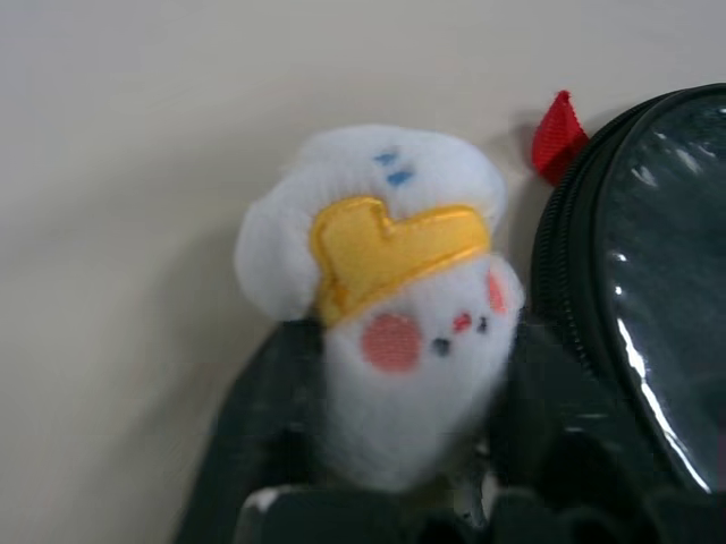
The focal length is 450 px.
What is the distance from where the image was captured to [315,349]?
77mm

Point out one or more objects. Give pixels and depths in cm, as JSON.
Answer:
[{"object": "charm", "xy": [386, 306], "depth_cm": 7.2}]

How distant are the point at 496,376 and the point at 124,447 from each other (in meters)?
0.082

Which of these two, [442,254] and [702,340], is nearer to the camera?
[442,254]

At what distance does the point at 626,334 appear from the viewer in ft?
0.334

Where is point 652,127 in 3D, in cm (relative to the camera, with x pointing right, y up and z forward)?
(9.2, 4.8, 14.2)

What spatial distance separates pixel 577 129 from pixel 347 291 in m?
0.120

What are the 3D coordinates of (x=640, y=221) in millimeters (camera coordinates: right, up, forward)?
(81, 16, 130)

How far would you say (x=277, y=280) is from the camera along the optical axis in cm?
8.0

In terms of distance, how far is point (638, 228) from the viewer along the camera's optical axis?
129 mm

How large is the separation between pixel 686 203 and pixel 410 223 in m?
0.112

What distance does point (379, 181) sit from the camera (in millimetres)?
80

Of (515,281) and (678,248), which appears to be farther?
(678,248)

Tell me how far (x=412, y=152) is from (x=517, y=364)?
0.043m

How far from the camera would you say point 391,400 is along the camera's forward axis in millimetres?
72

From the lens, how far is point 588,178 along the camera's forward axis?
12.8 cm

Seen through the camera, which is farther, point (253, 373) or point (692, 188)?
point (692, 188)

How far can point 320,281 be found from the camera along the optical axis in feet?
0.251
